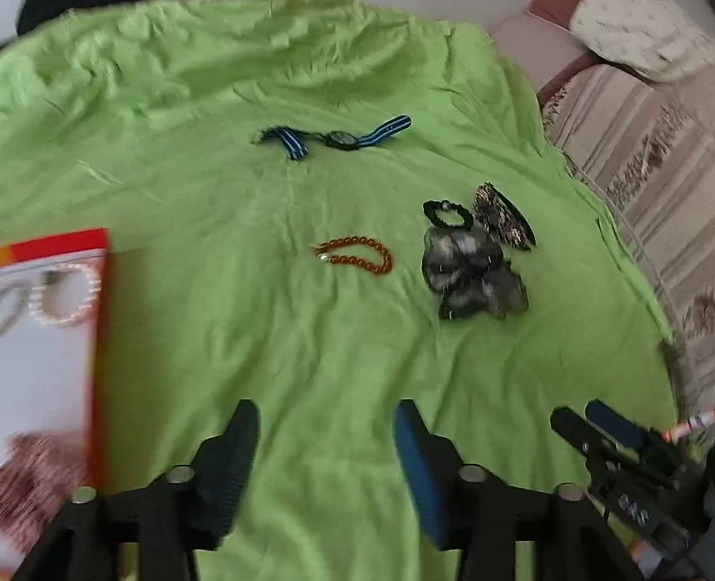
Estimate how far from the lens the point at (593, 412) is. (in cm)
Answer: 21.5 cm.
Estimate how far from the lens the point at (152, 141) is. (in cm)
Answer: 34.3 cm.
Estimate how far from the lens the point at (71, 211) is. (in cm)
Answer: 25.2 cm.
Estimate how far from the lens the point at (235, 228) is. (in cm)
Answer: 28.9 cm.
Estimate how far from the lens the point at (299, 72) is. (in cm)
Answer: 44.0 cm.
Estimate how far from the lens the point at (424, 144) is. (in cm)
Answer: 47.3 cm.
